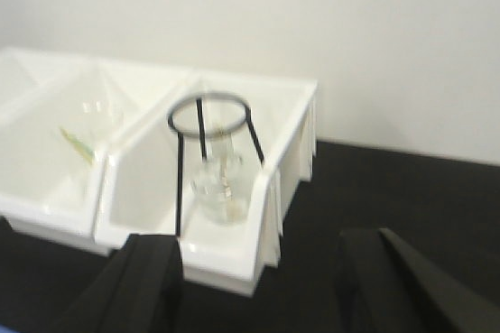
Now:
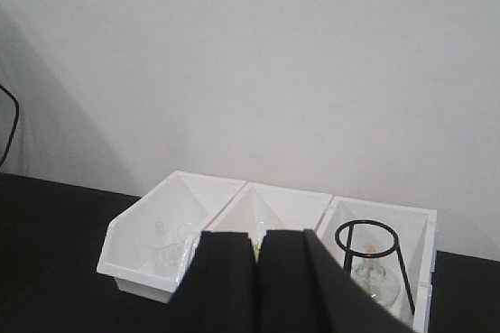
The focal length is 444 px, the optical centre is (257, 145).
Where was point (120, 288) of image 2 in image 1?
out of view
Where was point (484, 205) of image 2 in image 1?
[382, 77]
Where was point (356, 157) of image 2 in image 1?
[228, 20]
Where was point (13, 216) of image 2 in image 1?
out of view
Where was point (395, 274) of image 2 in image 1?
[252, 161]
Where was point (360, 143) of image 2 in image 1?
[231, 0]
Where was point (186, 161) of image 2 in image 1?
[31, 38]
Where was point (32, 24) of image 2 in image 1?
out of view
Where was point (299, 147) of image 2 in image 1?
[159, 10]
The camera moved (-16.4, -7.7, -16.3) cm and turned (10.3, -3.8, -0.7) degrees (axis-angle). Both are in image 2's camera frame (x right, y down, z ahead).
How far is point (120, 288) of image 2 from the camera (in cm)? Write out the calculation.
Same point in image 1: out of view, so can't triangulate
Depth by eye ≈ 73.0 cm
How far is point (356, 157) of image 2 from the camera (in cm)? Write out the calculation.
Same point in image 1: (228, 20)
Lens distortion: small
Corrected for the turn = (228, 20) rotated by (-10.3, 3.8, 0.7) degrees = (259, 103)
Parallax in x = 259 − 356 = -97 px
Pixels from centre = 259 − 257 = 2 px
Depth = (focal length × move right − pixels from centre × move ahead) / parallax = (444 × (-16.4) − 2 × (-16.3)) / (-97) = (-7281.6 − (-32.6)) / (-97) = -7249 / (-97) = 74.7 cm
